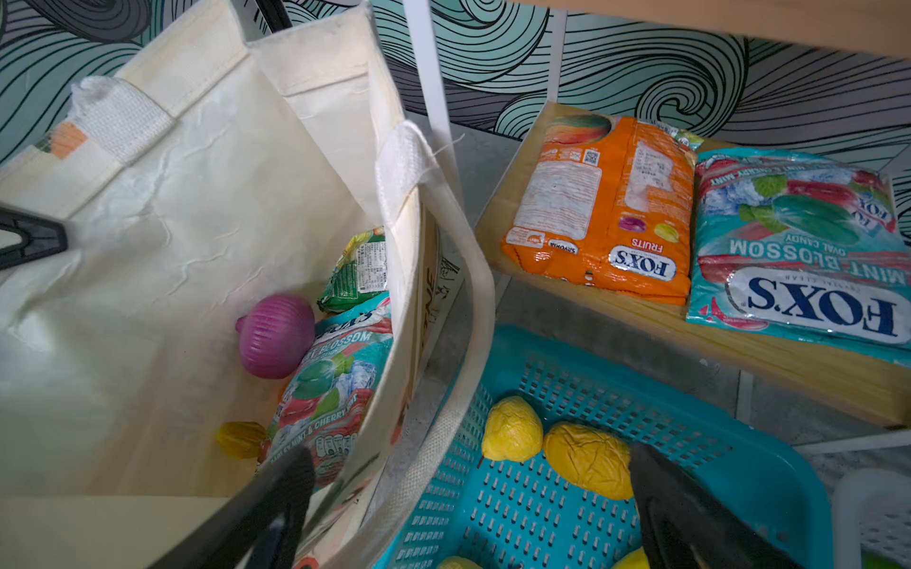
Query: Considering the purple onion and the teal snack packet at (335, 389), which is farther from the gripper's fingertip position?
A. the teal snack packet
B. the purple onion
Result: B.
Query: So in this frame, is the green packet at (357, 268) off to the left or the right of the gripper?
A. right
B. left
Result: B.
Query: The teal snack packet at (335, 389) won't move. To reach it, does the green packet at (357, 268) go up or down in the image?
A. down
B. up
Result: A.
